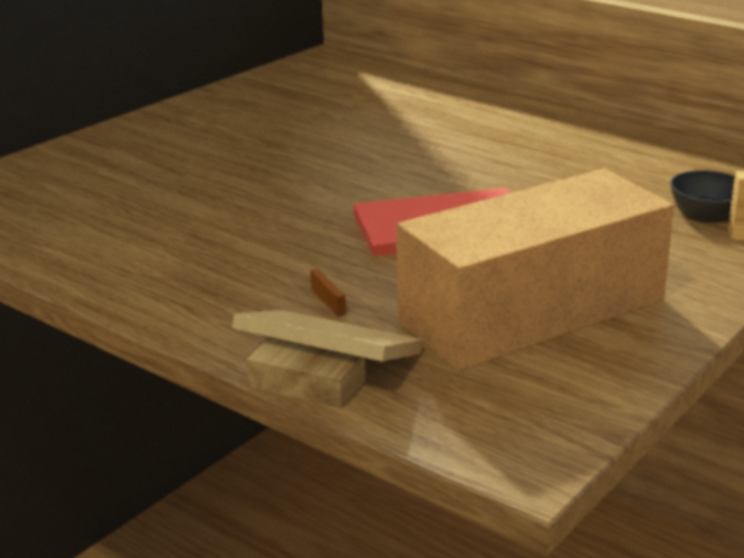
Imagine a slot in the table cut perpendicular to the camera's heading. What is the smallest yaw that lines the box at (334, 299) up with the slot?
Roughly 64°
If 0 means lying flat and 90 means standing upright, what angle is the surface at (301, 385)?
Roughly 90°
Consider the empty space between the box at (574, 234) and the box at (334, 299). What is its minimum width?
Roughly 49mm
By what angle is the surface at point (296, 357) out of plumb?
Roughly 90°
